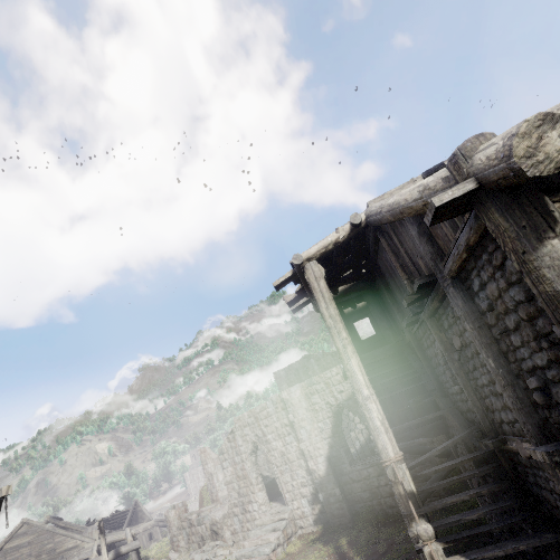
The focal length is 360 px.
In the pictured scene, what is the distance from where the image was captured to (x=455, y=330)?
7.30 m

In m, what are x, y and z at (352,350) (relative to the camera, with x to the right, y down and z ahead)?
(1.72, 1.72, 8.68)

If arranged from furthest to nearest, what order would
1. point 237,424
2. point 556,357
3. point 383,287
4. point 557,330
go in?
point 237,424, point 383,287, point 556,357, point 557,330

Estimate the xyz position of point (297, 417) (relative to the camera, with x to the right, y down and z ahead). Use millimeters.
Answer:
(982, 7980, 20407)

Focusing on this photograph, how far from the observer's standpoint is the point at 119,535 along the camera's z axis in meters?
25.7

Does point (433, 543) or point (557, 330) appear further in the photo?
point (433, 543)

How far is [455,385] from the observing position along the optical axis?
8631mm

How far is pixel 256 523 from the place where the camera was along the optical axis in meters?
20.5

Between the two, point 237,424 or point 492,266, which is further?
point 237,424

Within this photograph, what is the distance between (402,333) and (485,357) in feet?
21.3

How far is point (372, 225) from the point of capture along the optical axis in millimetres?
9577

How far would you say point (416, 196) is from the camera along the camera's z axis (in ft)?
19.9

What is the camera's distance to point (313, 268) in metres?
9.69

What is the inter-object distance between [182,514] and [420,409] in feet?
73.3

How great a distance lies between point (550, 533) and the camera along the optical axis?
6.08m

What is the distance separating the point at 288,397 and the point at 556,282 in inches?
742

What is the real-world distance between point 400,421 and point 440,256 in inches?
304

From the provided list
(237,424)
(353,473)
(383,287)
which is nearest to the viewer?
(383,287)

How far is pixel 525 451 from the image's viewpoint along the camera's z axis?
19.2 ft

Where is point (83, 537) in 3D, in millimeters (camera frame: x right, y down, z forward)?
(-14734, 19287, 24811)

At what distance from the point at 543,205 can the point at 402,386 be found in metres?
9.77

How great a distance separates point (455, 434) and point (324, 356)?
32148 millimetres
